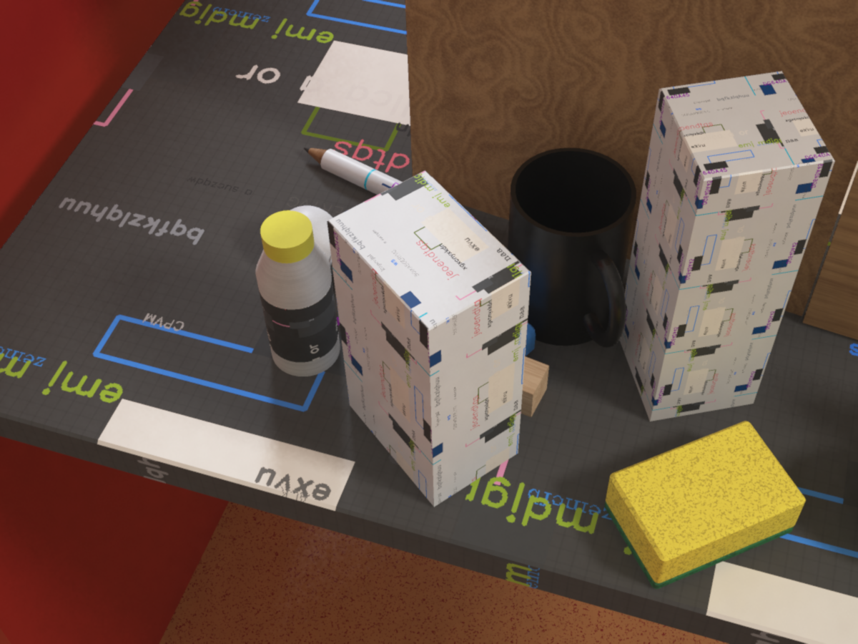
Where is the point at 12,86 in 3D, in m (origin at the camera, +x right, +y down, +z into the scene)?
(-0.310, -0.175, 0.884)

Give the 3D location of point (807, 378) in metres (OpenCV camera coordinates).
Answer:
(0.240, 0.036, 0.752)

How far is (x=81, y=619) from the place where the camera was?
47.56 inches

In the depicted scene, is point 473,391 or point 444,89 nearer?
point 473,391

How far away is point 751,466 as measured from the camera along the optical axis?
67.0 centimetres

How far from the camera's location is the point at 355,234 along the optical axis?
1.994 ft

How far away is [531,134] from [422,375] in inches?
9.25

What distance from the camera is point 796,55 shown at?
0.643 meters

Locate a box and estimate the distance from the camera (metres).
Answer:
(718, 240), 0.609 metres

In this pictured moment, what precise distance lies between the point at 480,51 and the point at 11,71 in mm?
368

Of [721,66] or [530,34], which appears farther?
[530,34]

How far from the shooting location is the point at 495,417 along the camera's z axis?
67.0 cm

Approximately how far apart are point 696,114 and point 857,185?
0.446 feet

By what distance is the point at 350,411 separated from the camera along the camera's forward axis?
2.434 feet

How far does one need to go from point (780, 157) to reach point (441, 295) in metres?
0.179

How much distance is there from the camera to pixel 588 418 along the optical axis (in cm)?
73.5

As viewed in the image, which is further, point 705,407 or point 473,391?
point 705,407

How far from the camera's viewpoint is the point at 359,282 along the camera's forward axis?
24.35 inches

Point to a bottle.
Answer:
(297,295)
